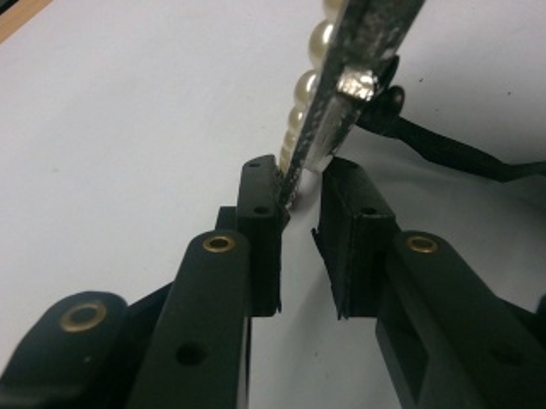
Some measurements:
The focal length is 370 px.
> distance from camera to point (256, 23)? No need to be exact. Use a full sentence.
From the lens, point (256, 23) is about 0.21 m away.
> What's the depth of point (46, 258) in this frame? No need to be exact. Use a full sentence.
Along the camera's viewing axis, point (46, 258) is 0.16 m out.
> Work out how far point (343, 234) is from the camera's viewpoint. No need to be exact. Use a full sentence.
From where the picture was taken, point (343, 234) is about 0.09 m away.
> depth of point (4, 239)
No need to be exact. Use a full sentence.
Point (4, 239) is at a depth of 0.17 m.
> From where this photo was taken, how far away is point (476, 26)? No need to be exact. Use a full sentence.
Point (476, 26) is at a depth of 0.17 m.
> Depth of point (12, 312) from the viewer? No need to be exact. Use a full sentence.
From where the picture was taken, point (12, 312) is about 0.15 m away.
